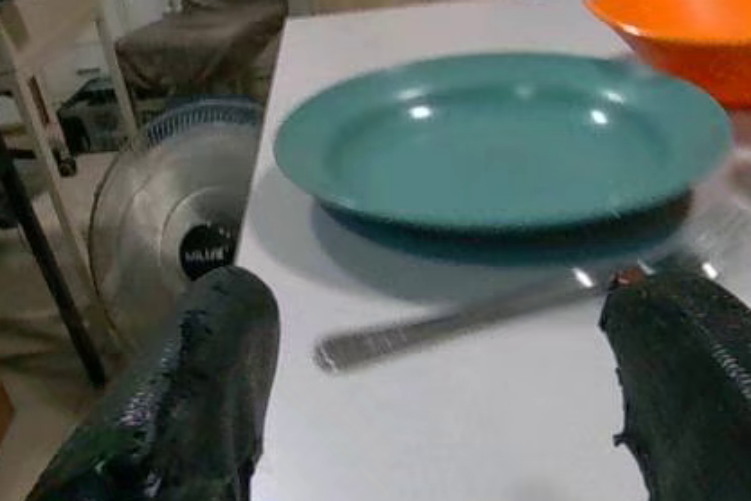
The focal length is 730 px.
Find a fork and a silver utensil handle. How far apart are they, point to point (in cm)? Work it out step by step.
Fork: at (710, 238), depth: about 32.8 cm
Silver utensil handle: at (339, 354), depth: about 28.1 cm
Difference in the image plane: about 16.9 cm
Depth difference = 32.8 - 28.1 = 4.7 cm
Total distance = sqrt(difference in the image plane^2 + depth difference^2) = sqrt(16.9^2 + 4.7^2) = 17.5 cm
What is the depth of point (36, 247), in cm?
119.9
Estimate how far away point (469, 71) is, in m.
0.473
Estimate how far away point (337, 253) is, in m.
0.345
